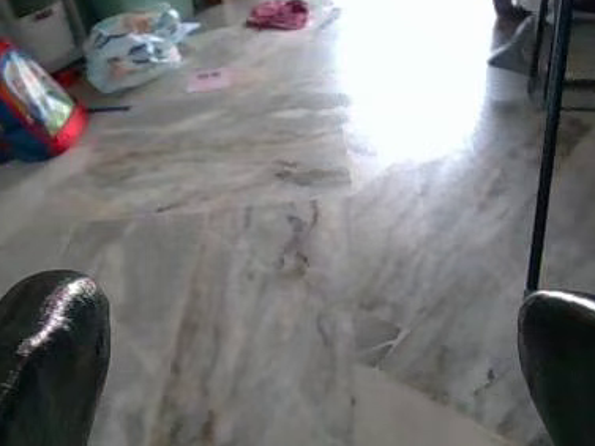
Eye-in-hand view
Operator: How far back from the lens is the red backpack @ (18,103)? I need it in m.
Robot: It's about 1.525 m away.
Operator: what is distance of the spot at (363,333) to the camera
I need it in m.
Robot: Roughly 1.023 m from the viewpoint.
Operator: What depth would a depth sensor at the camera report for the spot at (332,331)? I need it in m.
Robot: The depth is 1.033 m.
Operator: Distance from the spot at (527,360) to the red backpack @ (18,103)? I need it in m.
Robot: About 1.618 m apart.
